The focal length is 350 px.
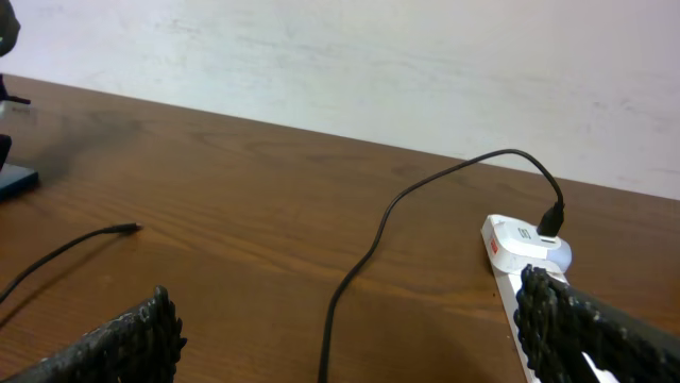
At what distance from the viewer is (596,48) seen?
47.7 centimetres

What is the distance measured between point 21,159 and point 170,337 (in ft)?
1.713

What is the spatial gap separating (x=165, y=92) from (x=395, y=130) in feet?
1.433

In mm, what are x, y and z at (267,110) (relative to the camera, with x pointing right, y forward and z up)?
(-126, 624, 144)

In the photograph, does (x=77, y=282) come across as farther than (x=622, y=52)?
No

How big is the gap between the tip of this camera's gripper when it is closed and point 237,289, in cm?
23.6

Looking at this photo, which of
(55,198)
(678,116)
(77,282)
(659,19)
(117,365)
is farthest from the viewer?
(678,116)

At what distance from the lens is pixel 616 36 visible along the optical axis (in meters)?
0.466

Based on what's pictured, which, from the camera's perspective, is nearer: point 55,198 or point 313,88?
point 55,198

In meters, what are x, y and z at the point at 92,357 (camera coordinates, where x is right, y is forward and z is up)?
(-0.044, 0.062, -0.030)

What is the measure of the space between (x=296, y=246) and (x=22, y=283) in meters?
0.236

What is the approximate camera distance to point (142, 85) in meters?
0.650

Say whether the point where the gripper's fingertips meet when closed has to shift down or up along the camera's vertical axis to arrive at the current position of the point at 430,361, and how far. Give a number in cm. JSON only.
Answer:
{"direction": "down", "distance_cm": 9.9}

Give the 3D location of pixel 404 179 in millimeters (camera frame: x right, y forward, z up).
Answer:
(101, 515, 16)

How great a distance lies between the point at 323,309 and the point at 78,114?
561mm

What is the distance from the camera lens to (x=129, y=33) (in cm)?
60.5

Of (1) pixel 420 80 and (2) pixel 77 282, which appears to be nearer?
(2) pixel 77 282

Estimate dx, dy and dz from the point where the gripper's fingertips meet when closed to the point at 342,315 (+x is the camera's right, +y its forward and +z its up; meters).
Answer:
(0.005, 0.202, -0.073)

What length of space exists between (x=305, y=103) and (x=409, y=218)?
11.52 inches

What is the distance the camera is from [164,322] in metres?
0.084

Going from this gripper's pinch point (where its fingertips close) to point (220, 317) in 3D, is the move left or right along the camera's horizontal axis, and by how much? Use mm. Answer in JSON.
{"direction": "left", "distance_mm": 95}

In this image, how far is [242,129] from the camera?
60.4 cm

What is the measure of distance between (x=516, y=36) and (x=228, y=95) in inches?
18.71

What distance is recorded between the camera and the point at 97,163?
458mm

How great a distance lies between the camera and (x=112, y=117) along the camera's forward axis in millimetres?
586

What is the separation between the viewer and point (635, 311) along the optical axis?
33.7cm

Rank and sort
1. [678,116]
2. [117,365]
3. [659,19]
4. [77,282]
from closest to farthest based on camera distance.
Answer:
[117,365] → [77,282] → [659,19] → [678,116]
